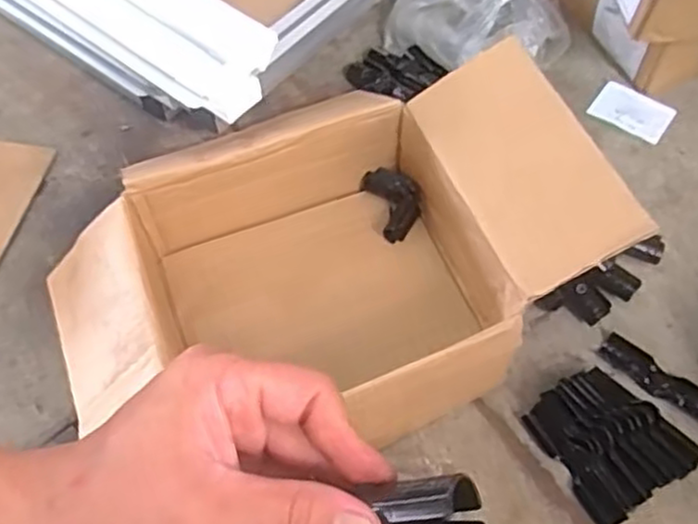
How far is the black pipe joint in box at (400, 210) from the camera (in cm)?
86.1
